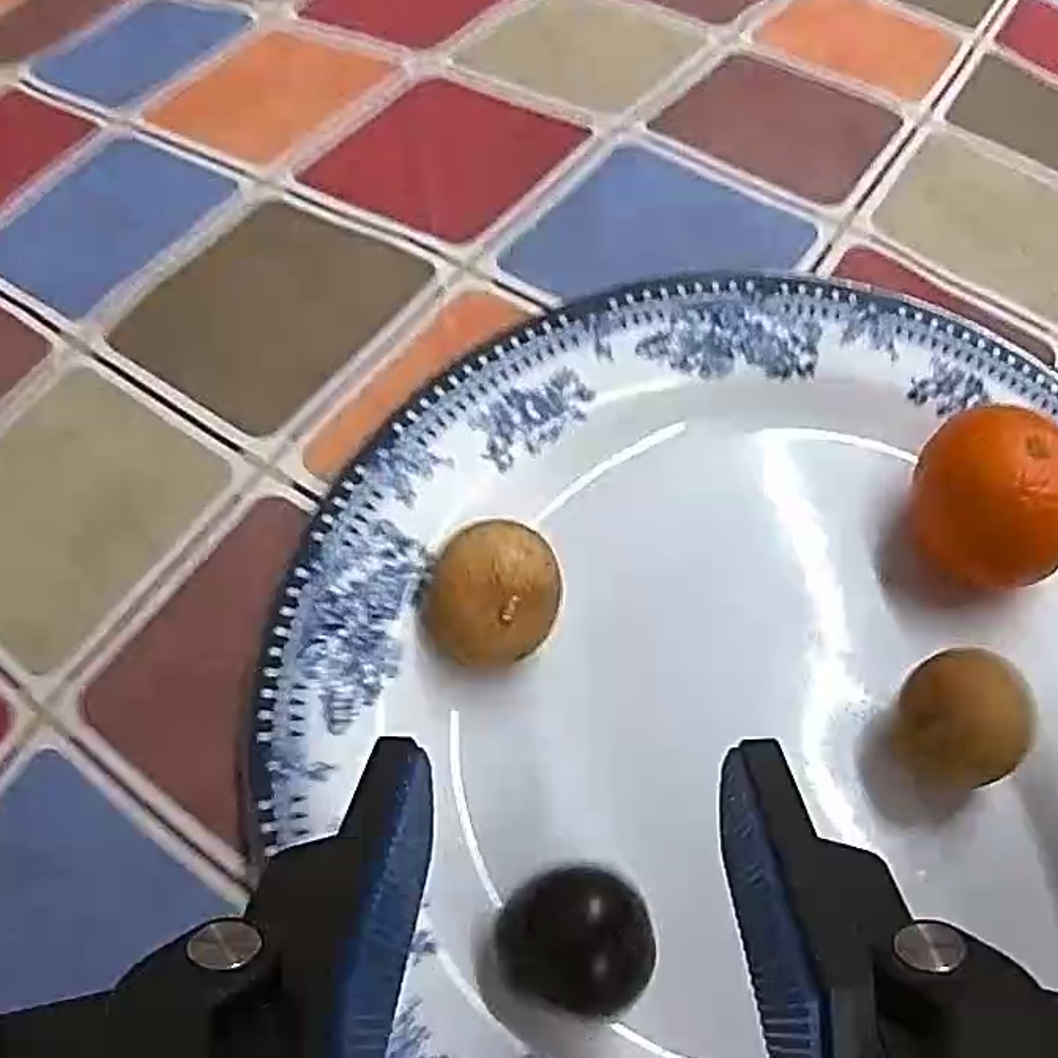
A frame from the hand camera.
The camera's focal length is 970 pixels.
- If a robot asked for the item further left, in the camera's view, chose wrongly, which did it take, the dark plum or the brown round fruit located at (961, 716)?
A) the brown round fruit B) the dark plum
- A) the brown round fruit
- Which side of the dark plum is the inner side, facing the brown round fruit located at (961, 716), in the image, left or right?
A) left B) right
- B) right
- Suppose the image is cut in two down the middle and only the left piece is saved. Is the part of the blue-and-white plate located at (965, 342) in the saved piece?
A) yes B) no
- B) no
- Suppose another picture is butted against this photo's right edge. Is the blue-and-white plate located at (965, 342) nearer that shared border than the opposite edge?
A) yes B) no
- A) yes
